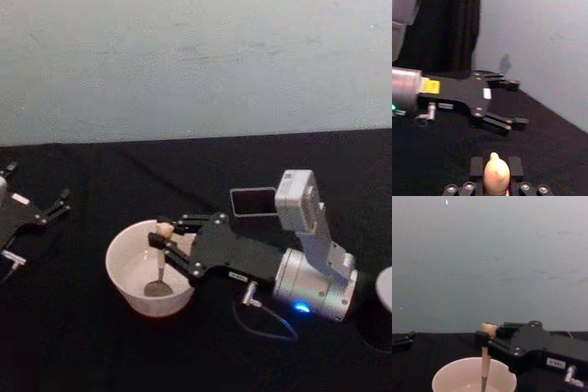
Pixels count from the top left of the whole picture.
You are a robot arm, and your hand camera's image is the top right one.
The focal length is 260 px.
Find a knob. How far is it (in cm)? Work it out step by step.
Pixel: (496, 173)
Opposite edges: (483, 172), (510, 176)
Size in pixels = sqrt((510 - 483)^2 + (176 - 172)^2) = 27 px
Physical size: about 1.5 cm
Distance = focal length * physical size / size in pixels = 260 * 1.5 / 27 = 14.4 cm
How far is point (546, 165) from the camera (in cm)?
44.7
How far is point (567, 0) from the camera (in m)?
0.588
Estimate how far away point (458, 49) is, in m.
0.981
